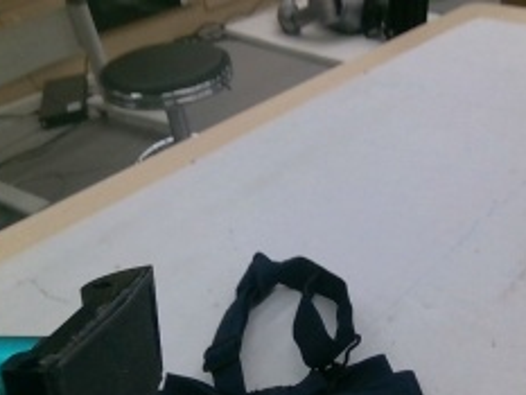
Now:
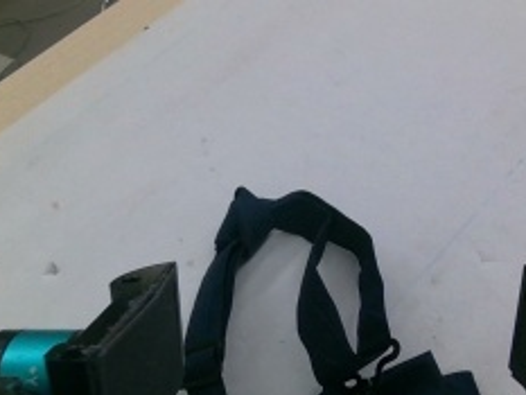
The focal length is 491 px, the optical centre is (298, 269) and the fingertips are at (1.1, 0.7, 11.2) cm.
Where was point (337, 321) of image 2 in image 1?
[322, 326]
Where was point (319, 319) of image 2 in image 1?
[309, 326]
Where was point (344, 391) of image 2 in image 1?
[324, 371]
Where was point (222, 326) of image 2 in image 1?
[240, 330]
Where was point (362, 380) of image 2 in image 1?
[336, 364]
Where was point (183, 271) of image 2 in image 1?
[210, 310]
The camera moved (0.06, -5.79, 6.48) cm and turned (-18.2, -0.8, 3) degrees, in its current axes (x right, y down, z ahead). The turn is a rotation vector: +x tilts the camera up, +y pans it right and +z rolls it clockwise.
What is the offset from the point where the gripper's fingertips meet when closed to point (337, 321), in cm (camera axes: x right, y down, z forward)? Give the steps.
Same point in image 1: (322, 326)
Lens distortion: small
Without the rotation = (322, 326) rotated by (18.2, 0.8, -3) degrees = (328, 167)
Shift in y = 167 − 321 = -154 px
Pixels from centre = 167 − 269 = -102 px
Depth = (focal length × move down − pixels from centre × move ahead) / shift = (491 × (-5.79) − (-102) × 6.48) / (-154) = (-2842.89 − (-660.96)) / (-154) = -2181.93 / (-154) = 14.2 cm
Right of the camera = (x − centre x) × depth / focal length = (337 − 298) × 14.2 / 491 = 1.1 cm
Down from the camera = (y − centre y) × depth / focal length = (321 − 269) × 14.2 / 491 = 1.5 cm
Offset = (right, down, depth) − fingertips = (1.1, 1.5, 14.2) − (1.1, 0.7, 11.2) = (0.0, 0.8, 3.0) cm
Is that point where the fingertips would close? no
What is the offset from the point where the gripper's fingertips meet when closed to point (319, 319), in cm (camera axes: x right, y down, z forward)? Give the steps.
Same point in image 1: (309, 326)
Lens distortion: small
Without the rotation = (309, 326) rotated by (18.2, 0.8, -3) degrees = (315, 168)
Shift in y = 168 − 319 = -151 px
Pixels from centre = 168 − 269 = -101 px
Depth = (focal length × move down − pixels from centre × move ahead) / shift = (491 × (-5.79) − (-101) × 6.48) / (-151) = (-2842.89 − (-654.48)) / (-151) = -2188.41 / (-151) = 14.5 cm
Right of the camera = (x − centre x) × depth / focal length = (319 − 298) × 14.5 / 491 = 0.6 cm
Down from the camera = (y − centre y) × depth / focal length = (319 − 269) × 14.5 / 491 = 1.5 cm
Offset = (right, down, depth) − fingertips = (0.6, 1.5, 14.5) − (1.1, 0.7, 11.2) = (-0.5, 0.8, 3.3) cm
Is that point where the fingertips would close? no
